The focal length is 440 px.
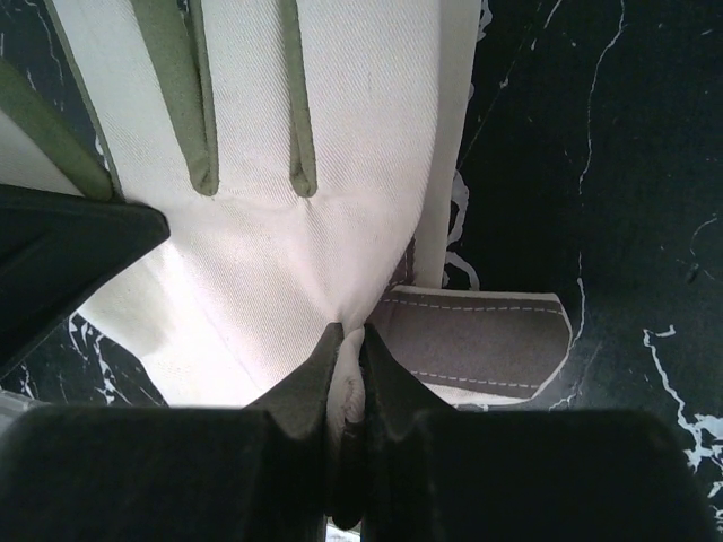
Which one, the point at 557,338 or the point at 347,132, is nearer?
the point at 347,132

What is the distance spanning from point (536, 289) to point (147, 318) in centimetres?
15.8

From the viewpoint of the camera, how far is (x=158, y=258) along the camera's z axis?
0.165 m

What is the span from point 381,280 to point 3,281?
10.7 cm

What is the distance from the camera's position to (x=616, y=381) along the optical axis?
0.586 feet

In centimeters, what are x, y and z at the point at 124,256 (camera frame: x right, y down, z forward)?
(-8.0, -0.6, 14.8)

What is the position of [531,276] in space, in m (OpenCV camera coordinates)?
(0.068, 0.000, 0.178)

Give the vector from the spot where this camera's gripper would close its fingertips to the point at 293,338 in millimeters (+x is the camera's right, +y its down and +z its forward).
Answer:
(-22, 3, 11)

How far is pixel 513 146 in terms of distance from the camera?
16.7 cm

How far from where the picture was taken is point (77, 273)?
138 millimetres

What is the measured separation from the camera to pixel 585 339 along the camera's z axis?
0.178 metres

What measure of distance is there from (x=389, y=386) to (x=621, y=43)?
14.1 centimetres

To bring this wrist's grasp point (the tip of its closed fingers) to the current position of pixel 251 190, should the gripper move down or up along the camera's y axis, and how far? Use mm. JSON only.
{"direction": "up", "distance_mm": 47}

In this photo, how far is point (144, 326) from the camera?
18.1 centimetres

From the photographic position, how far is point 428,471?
31 millimetres

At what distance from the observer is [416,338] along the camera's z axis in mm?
168

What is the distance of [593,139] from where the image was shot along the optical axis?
157mm

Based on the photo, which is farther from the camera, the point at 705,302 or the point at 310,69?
the point at 705,302

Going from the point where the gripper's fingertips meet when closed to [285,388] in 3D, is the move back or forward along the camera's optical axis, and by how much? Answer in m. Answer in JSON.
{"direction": "back", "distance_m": 0.061}

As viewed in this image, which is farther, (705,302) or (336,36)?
(705,302)

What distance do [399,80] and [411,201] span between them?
0.032 m

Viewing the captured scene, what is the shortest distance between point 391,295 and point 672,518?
144 millimetres

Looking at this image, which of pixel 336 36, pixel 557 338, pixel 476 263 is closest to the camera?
pixel 336 36

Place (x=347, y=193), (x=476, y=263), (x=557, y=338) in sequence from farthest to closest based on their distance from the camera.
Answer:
(x=476, y=263) > (x=557, y=338) > (x=347, y=193)

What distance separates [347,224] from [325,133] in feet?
0.089

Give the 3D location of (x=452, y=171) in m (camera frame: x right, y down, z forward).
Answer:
(0.035, -0.040, 0.170)

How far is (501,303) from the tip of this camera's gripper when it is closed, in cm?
5.7
